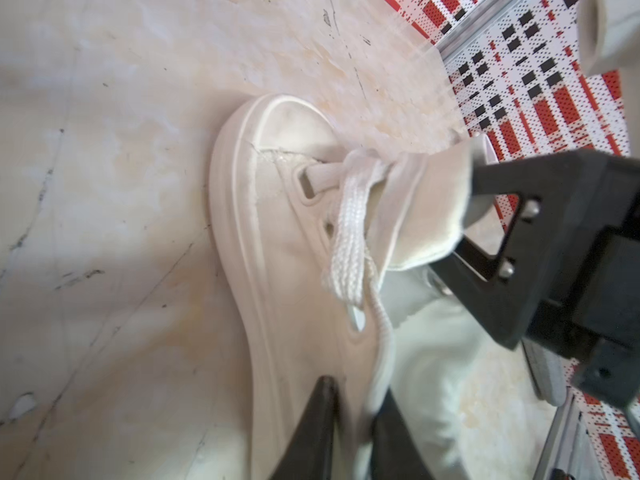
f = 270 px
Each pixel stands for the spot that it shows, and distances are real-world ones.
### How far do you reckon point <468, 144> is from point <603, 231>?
About 55 mm.

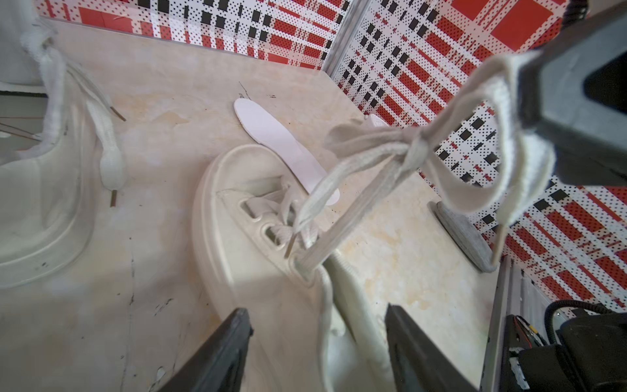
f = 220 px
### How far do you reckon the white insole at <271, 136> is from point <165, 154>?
About 164 mm.

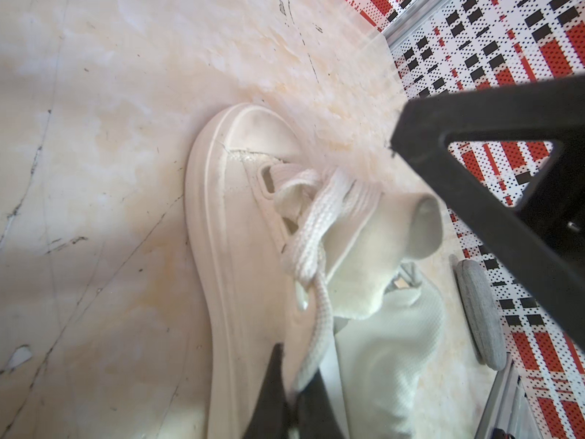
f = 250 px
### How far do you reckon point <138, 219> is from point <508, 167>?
About 636 mm.

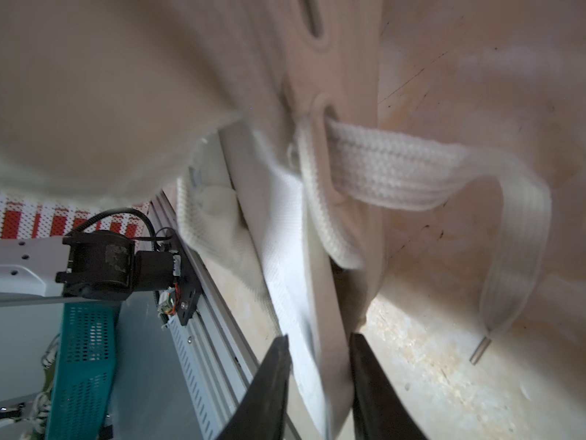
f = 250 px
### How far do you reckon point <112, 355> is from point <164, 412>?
About 346 mm.

